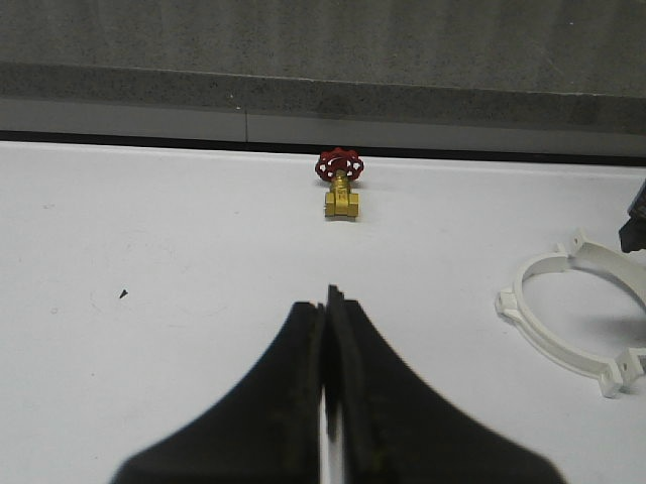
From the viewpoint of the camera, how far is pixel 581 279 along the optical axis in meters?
0.46

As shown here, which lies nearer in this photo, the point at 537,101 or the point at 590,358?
the point at 590,358

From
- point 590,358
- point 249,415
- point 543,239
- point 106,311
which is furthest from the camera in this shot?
point 543,239

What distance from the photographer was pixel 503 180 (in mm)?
577

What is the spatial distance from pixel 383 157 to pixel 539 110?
18.1 centimetres

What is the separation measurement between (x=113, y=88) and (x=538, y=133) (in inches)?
19.12

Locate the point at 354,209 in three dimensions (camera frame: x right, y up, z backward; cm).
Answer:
(3.1, 1.0, -49.8)

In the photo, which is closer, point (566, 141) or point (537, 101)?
point (537, 101)

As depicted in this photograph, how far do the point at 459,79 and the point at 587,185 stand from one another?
19.6 centimetres

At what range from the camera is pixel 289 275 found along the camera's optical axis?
443 millimetres

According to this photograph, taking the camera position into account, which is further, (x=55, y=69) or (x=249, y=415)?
(x=55, y=69)

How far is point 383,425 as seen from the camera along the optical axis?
69mm

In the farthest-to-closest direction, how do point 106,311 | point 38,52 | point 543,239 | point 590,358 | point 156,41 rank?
point 156,41, point 38,52, point 543,239, point 106,311, point 590,358

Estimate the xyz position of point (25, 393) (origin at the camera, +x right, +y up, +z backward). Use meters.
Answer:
(-0.204, -0.119, -0.342)

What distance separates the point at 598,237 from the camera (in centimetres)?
50.9

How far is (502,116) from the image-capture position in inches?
22.17

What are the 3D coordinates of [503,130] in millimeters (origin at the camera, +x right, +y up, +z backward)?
(211, 105, -585)

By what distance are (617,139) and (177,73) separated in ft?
1.69

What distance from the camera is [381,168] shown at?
22.98 inches

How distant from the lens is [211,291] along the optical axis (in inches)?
16.61

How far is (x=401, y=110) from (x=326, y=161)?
0.11m

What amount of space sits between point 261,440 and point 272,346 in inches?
1.38

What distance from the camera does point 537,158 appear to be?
24.25 inches
